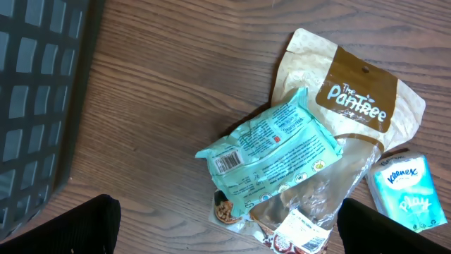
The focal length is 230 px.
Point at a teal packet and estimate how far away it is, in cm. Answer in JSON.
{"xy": [280, 147], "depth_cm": 21.4}
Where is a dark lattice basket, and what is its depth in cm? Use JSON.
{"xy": [49, 27], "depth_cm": 18.3}
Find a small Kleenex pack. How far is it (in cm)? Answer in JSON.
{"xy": [398, 176], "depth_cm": 22.1}
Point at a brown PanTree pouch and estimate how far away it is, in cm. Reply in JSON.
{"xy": [368, 109], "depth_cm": 20.5}
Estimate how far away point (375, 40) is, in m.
0.232
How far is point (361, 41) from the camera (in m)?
0.234
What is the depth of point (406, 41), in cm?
22.9
